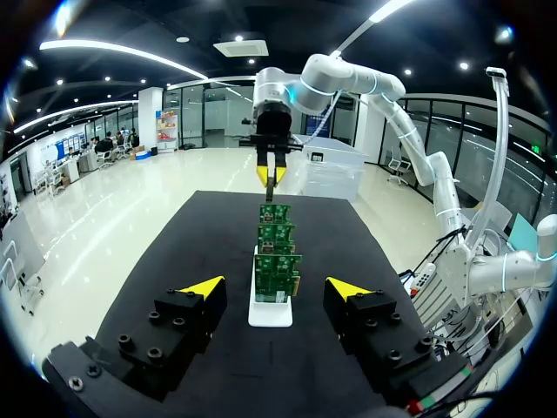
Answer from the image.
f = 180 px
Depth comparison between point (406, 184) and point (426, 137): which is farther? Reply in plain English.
Point (406, 184) is deeper.
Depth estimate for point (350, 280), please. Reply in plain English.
It's about 0.39 m away.
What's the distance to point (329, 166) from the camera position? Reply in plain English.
2.36 m, roughly.
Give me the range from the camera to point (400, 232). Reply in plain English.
That's 2.02 m.
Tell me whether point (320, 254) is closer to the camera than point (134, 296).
no
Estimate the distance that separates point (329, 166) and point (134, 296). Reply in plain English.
Just about 2.44 m.
